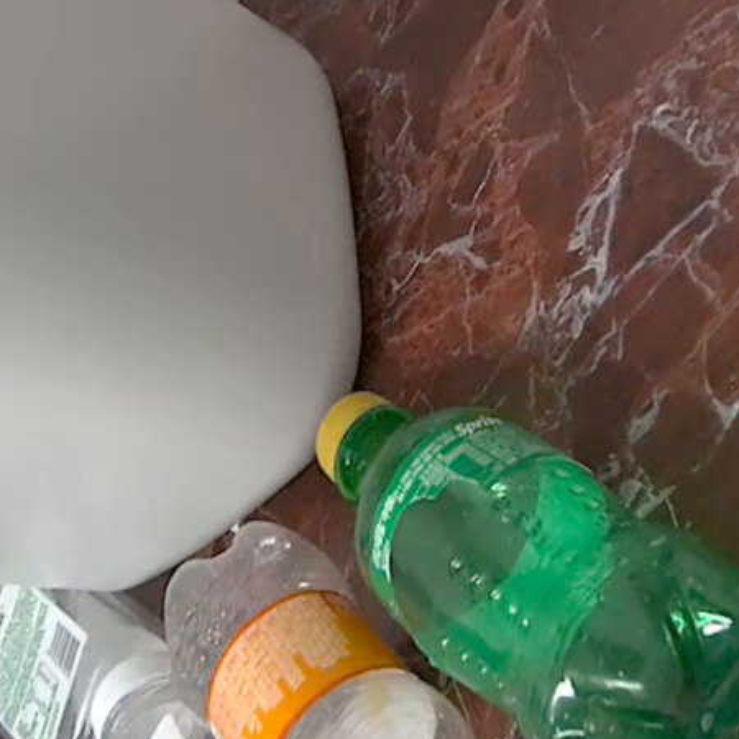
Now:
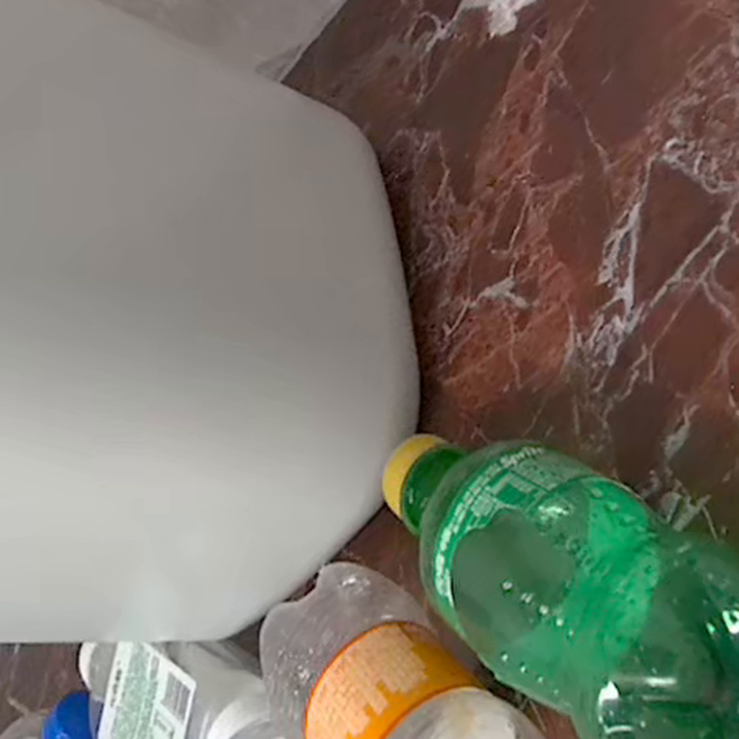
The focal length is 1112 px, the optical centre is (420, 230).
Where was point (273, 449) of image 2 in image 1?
[195, 392]
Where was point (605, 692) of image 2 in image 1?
[560, 690]
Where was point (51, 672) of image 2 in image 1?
out of view
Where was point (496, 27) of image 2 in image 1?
out of view
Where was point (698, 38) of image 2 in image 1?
out of view
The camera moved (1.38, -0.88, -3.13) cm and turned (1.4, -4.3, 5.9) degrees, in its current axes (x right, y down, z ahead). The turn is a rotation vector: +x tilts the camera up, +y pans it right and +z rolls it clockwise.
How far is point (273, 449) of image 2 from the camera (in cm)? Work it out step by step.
In image 1: (195, 392)
Lens distortion: small, but non-square pixels can throw off triangulation
Estimated depth ≈ 40.4 cm
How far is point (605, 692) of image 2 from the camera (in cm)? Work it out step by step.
In image 1: (560, 690)
Lens distortion: small, but non-square pixels can throw off triangulation
Estimated depth ≈ 26.9 cm
